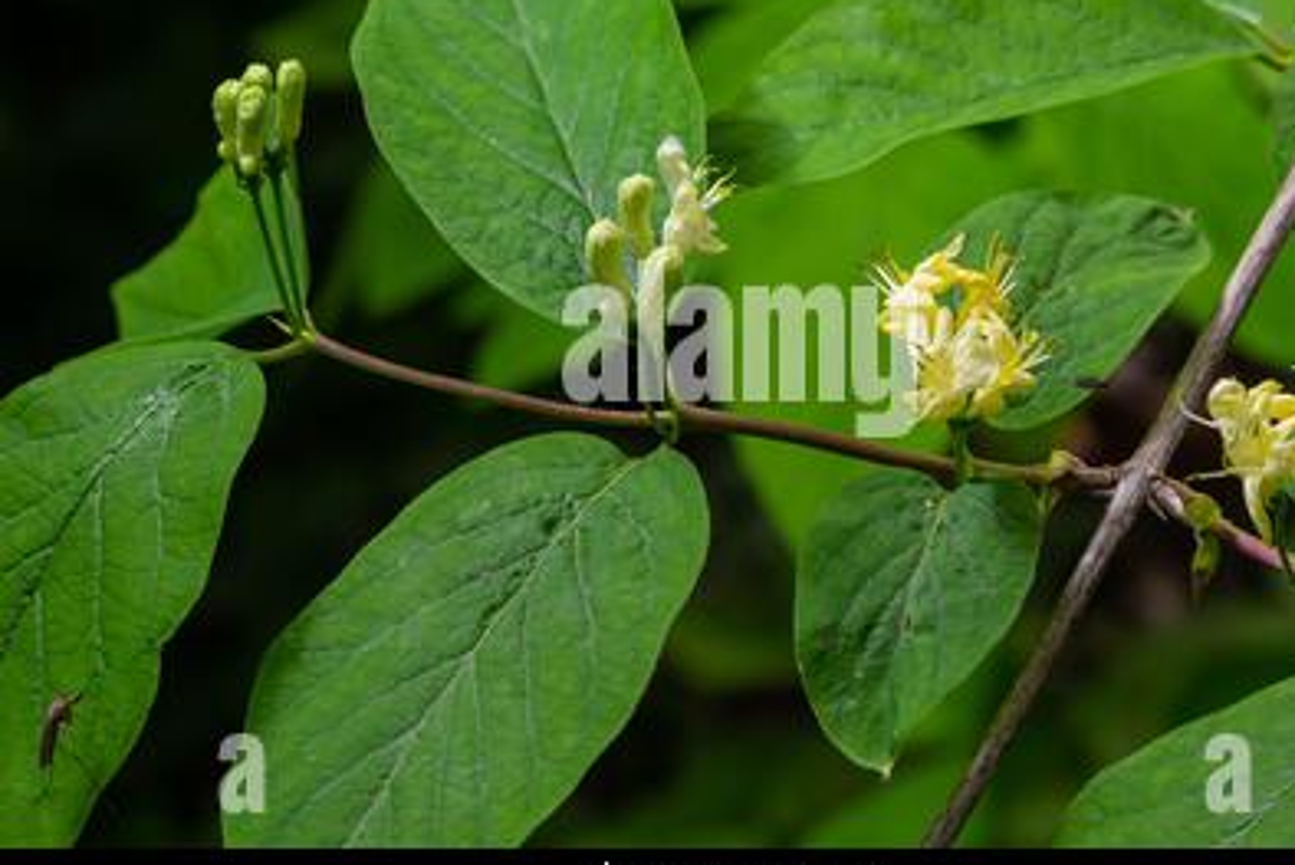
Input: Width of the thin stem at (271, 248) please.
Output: 0.1 centimeters
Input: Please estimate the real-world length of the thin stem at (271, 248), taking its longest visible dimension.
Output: 1.4 centimeters
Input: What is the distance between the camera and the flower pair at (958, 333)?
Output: 28.2 centimeters
